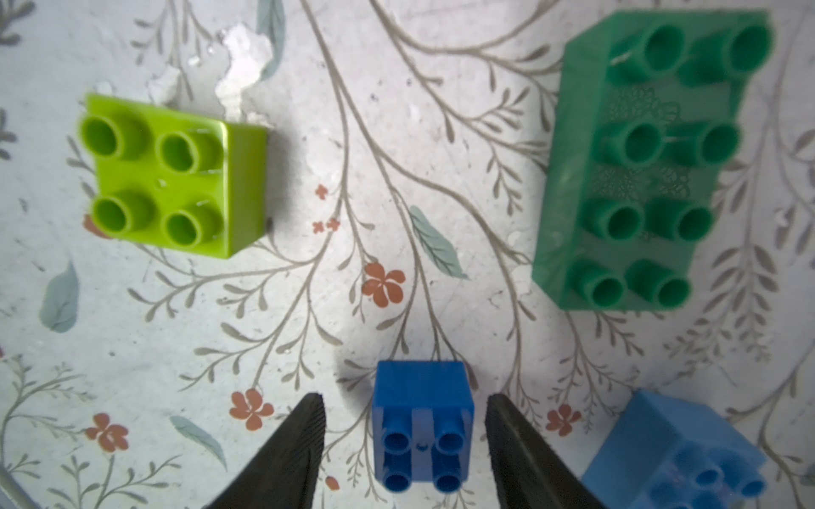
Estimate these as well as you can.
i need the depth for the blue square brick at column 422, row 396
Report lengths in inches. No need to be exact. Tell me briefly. Estimated at 4 inches.
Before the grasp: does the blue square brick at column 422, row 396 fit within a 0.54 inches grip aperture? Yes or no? no
